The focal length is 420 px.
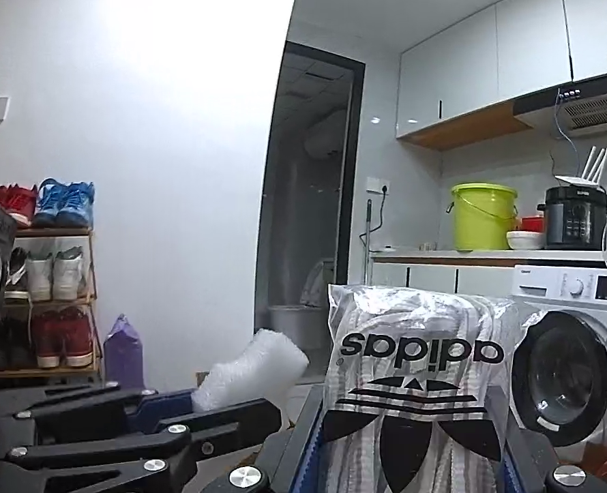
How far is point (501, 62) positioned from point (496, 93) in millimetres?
186

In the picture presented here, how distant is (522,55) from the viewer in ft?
5.69

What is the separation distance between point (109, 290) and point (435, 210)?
85.27 inches

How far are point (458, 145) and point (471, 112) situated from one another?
59.0 cm

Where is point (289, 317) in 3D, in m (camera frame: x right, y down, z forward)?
(-0.090, 0.427, 2.538)

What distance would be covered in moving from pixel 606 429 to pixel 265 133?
1700 millimetres

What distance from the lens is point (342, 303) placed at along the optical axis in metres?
0.13

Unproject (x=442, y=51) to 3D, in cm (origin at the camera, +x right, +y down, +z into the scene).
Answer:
(79.5, -124.8, 232.3)

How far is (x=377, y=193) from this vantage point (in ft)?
8.71

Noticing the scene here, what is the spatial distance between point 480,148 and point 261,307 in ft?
5.58

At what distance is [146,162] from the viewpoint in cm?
153.0

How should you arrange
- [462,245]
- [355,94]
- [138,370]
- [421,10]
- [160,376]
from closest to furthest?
1. [138,370]
2. [160,376]
3. [462,245]
4. [421,10]
5. [355,94]

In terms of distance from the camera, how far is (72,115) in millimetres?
1415

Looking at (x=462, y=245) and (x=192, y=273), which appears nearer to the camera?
(x=192, y=273)

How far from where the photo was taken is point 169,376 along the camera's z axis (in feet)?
5.01

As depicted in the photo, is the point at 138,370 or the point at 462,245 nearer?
the point at 138,370

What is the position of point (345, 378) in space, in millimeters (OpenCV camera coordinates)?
(10, 35, 106)

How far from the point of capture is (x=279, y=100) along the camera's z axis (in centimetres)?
253.1

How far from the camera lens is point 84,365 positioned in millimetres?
1191

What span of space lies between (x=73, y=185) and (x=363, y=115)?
6.283ft

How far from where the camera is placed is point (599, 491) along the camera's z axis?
55 millimetres

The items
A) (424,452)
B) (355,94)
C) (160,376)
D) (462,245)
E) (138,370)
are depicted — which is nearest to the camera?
(424,452)

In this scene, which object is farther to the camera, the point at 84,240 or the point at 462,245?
the point at 462,245
